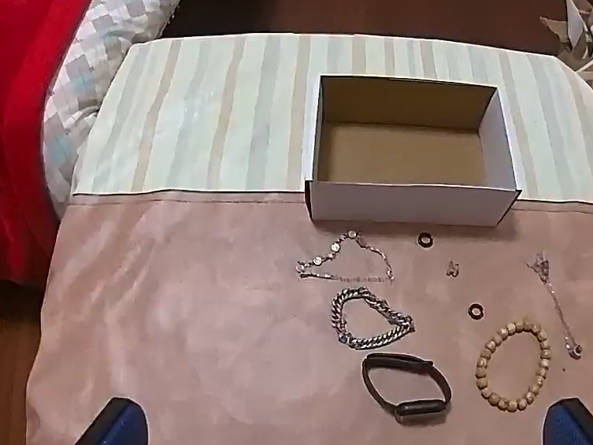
Please state how far the striped cloth at (x=222, y=111) has to travel left/right, up/down and forward/back, in directions relative to the camera, to get to the box at (x=402, y=150). [meters] Use signs: + is right and up and forward. Return JSON.
Answer:
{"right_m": 0.184, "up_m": -0.049, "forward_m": -0.015}
In the frame, which way do you look from the black wristband at (x=424, y=409) to find the striped cloth at (x=222, y=111): down or up? Return JSON.
Answer:
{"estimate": "up"}
For the striped cloth at (x=222, y=111) to end up at the black wristband at (x=424, y=409), does it shift right or left? Return JSON.
Answer:
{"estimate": "right"}
width of the black wristband at (x=424, y=409) more than 0.04 meters? Return JSON.
Answer:
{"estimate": true}
